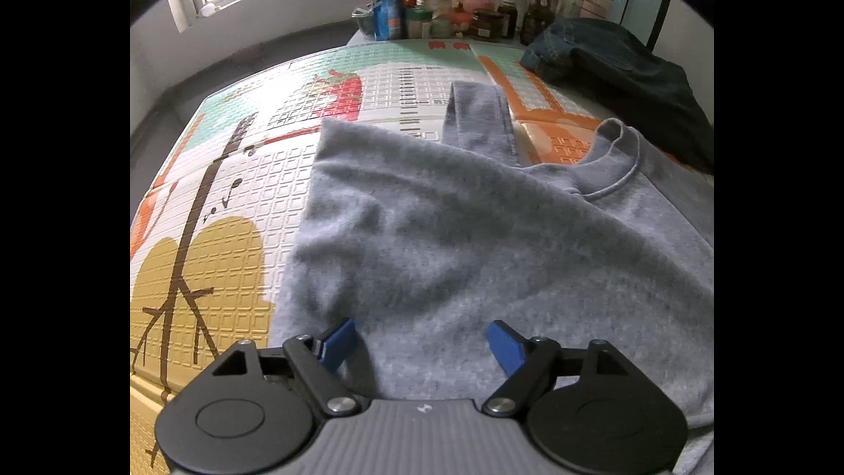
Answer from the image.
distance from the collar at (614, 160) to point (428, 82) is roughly 254 millimeters
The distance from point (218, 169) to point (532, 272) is 344 millimeters.
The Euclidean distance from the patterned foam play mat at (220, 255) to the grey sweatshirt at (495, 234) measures 226 millimeters.
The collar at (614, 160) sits 224 millimeters from the camera.
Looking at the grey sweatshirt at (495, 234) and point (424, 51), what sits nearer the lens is the grey sweatshirt at (495, 234).
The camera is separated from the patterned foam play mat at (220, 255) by 192 millimeters.
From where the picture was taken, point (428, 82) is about 315 millimeters away.
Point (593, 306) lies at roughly 160 millimeters from the camera.
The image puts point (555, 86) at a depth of 334 millimeters.
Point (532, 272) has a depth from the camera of 169 millimeters.
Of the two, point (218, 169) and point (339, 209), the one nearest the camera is point (339, 209).
